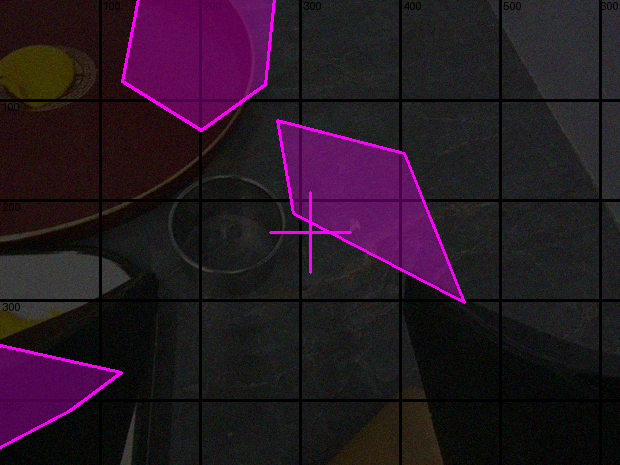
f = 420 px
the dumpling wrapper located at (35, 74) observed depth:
279 mm.
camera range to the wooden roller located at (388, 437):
172 mm.
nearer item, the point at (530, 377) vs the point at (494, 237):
The point at (530, 377).
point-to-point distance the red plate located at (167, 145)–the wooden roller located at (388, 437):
213 mm.
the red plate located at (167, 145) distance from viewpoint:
270 mm.
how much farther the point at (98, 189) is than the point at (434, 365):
123 mm.
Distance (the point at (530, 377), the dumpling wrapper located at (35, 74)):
337 mm.
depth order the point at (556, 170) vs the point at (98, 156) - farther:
The point at (556, 170).
